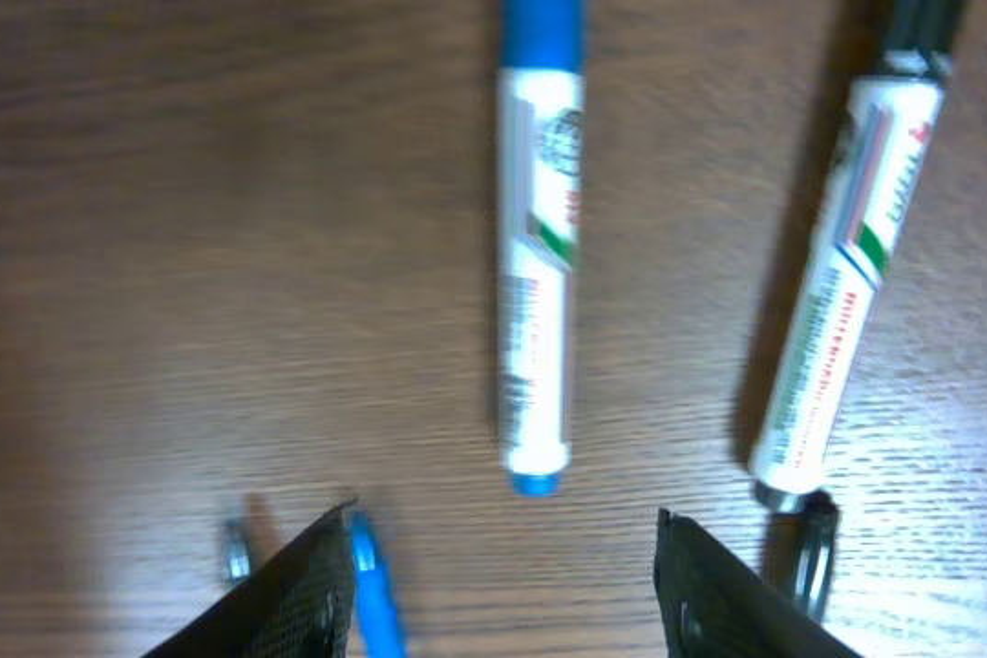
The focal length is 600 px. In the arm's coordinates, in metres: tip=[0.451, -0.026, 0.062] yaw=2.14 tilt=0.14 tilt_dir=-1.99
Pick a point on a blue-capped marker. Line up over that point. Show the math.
Blue-capped marker: at (540, 81)
Where the gripper would land: (525, 403)
Error right in the picture ≈ 0.002 m
Error up in the picture ≈ 0.072 m
Picture right, in the arm's axes = (cos(yaw), sin(yaw)) = (cos(2.14), sin(2.14)) = (-0.539, 0.842)
Picture up, in the arm's axes = (-sin(yaw), cos(yaw)) = (-0.842, -0.539)
Move = error right × picture right + error up × picture up = 0.002 × (-0.539, 0.842) + 0.072 × (-0.842, -0.539) = (-0.062, -0.037) m
New position = tip + move = (0.451, -0.026) + (-0.062, -0.037) = (0.389, -0.063) m
Distance to move = √((-0.062)² + (-0.037)²) = 0.072 m
Lined up to begin with (within 0.02 m)? 0.072 ≥ 0.02, so no
